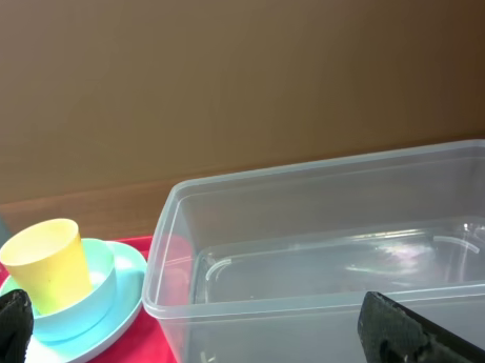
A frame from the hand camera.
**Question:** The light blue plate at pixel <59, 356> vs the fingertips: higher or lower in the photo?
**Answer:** lower

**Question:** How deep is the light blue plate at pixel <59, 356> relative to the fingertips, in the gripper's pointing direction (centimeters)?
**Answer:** 14.5

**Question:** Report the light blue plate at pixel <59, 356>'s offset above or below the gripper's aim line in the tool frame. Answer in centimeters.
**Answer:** 20.4 down

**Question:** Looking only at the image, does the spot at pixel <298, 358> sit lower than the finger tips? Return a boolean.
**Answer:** true

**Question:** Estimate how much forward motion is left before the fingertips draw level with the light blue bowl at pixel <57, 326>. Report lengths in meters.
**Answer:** 0.157

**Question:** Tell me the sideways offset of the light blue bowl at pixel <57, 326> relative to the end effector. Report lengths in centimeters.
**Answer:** 12.9 left

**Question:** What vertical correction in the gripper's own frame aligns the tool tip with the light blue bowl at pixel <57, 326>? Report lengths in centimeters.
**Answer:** 18.1 down

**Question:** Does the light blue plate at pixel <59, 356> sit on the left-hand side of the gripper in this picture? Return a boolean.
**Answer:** true

